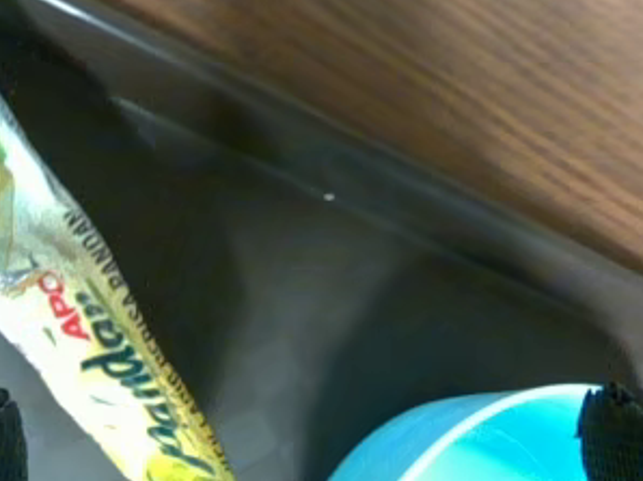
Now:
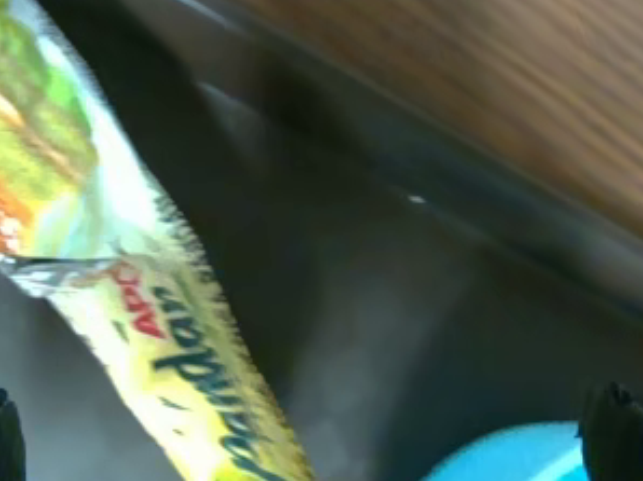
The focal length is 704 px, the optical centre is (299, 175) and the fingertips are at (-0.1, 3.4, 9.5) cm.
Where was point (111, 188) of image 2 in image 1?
[24, 206]
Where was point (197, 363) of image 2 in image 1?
[120, 361]
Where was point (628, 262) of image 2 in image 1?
[534, 245]
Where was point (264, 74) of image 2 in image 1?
[176, 87]
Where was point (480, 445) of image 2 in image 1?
[399, 420]
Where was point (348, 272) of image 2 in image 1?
[268, 269]
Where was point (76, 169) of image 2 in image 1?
out of view
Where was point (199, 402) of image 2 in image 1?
[126, 397]
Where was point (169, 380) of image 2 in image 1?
[98, 379]
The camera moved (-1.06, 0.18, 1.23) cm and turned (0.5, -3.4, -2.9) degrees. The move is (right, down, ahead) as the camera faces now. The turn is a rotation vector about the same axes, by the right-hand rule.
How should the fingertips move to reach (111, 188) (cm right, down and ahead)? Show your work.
Match in image 1: (24, 206)
Lens distortion: small
With the camera's turn undone = (24, 206) rotated by (-0.5, 3.4, 2.9) degrees = (70, 199)
Parallax in x = 70 - 111 = -41 px
Pixels from centre = 70 - 299 = -229 px
Depth = (focal length × move right - pixels from centre × move ahead) / parallax = (704 × (-1.06) - (-229) × 1.23) / (-41) = (-746.24 - (-281.67)) / (-41) = -464.57 / (-41) = 11.3 cm
Right of the camera = (x - centre x) × depth / focal length = (111 - 299) × 11.3 / 704 = -3.0 cm
Down from the camera = (y - centre y) × depth / focal length = (188 - 175) × 11.3 / 704 = 0.2 cm
Offset = (right, down, depth) - fingertips = (-3.0, 0.2, 11.3) - (-0.1, 3.4, 9.5) = (-2.9, -3.2, 1.8) cm
Between the fingers? no
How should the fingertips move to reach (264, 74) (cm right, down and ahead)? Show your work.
Match in image 1: (176, 87)
Lens distortion: small
With the camera's turn undone = (176, 87) rotated by (-0.5, 3.4, 2.9) degrees = (223, 89)
Parallax in x = 223 - 264 = -41 px
Pixels from centre = 223 - 299 = -76 px
Depth = (focal length × move right - pixels from centre × move ahead) / parallax = (704 × (-1.06) - (-76) × 1.23) / (-41) = (-746.24 - (-93.48)) / (-41) = -652.76 / (-41) = 15.9 cm
Right of the camera = (x - centre x) × depth / focal length = (264 - 299) × 15.9 / 704 = -0.8 cm
Down from the camera = (y - centre y) × depth / focal length = (74 - 175) × 15.9 / 704 = -2.3 cm
Offset = (right, down, depth) - fingertips = (-0.8, -2.3, 15.9) - (-0.1, 3.4, 9.5) = (-0.7, -5.7, 6.4) cm
Between the fingers? no
